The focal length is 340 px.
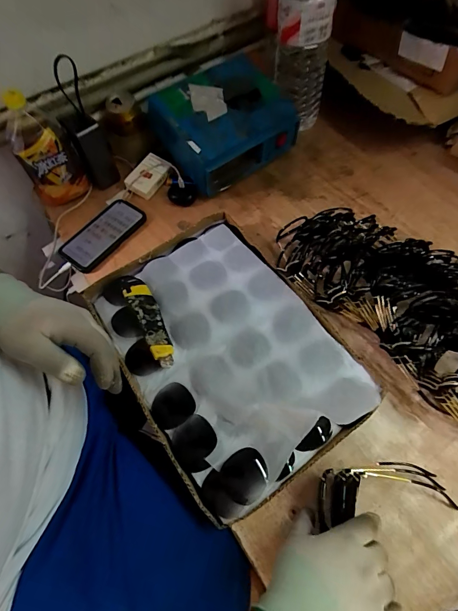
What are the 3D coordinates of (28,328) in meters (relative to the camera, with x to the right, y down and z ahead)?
(-0.194, 0.023, 0.328)

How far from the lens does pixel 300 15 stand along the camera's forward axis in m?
0.581

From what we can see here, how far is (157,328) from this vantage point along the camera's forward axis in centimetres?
49.5

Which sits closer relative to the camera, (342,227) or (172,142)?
(342,227)

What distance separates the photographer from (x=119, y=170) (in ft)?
2.375

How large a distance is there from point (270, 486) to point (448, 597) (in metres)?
0.225

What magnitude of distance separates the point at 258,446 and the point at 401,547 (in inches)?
8.01

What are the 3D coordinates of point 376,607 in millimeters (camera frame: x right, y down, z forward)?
(136, 280, 314)

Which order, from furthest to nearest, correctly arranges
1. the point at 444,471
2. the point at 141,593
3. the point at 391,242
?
the point at 391,242 → the point at 444,471 → the point at 141,593

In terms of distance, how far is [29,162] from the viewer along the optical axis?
1.962ft

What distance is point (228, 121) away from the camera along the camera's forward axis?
634mm

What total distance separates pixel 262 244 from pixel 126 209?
0.907 ft

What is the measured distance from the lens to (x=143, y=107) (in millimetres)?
690

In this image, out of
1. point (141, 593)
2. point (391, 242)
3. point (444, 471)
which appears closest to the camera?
point (141, 593)

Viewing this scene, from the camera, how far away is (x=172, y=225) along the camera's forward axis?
0.662 meters

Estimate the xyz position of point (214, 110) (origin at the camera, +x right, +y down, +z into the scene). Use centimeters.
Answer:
(-2.8, -36.1, 62.7)

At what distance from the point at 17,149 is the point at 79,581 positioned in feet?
2.072

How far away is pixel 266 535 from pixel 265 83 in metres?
0.762

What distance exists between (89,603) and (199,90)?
764 millimetres

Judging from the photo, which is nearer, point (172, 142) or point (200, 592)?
point (200, 592)

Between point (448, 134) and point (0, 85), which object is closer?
point (0, 85)

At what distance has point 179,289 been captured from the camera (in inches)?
21.28

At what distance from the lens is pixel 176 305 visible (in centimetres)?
52.5
